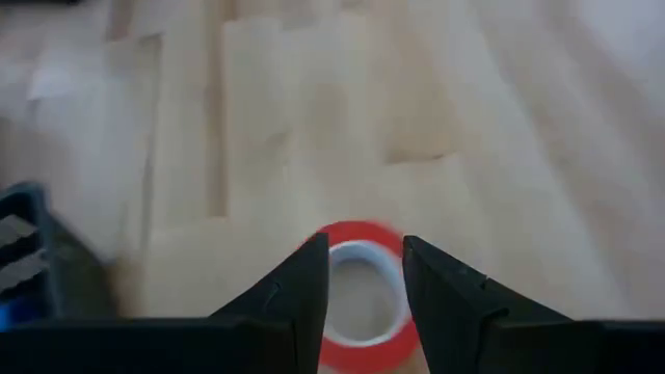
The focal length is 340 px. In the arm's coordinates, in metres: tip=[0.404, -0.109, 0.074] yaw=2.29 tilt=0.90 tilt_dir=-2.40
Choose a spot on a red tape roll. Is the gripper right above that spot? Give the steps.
Red tape roll: at (357, 286)
Where the gripper would land: (361, 298)
Gap right in the image ~ -0.002 m
Gap up in the image ~ 0.006 m
Image right, in the arm's axes = (cos(yaw), sin(yaw)) = (cos(2.29), sin(2.29)) = (-0.659, 0.752)
Image up, in the arm's axes = (-sin(yaw), cos(yaw)) = (-0.752, -0.659)
Move = gap right * image right + gap up * image up = -0.002 * (-0.659, 0.752) + 0.006 * (-0.752, -0.659) = (-0.003, -0.005) m
New position = tip + move = (0.404, -0.109) + (-0.003, -0.005) = (0.401, -0.114) m
Distance to move = sqrt((-0.003)**2 + (-0.005)**2) = 0.006 m
Lined up (within 0.02 m)? 0.006 < 0.02, so yes
